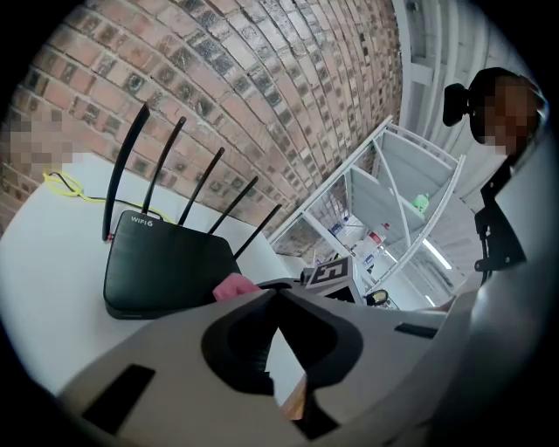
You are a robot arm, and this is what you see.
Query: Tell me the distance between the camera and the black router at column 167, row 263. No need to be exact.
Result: 17 cm.
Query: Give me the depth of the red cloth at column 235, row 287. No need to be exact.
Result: 19 cm.
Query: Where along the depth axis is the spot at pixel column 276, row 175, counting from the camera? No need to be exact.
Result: 59 cm.
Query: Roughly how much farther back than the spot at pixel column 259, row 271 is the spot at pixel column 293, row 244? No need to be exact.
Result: 82 cm.
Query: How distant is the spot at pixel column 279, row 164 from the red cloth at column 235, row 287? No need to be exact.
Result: 52 cm.
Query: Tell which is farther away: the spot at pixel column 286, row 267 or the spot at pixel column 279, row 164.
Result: The spot at pixel column 286, row 267.
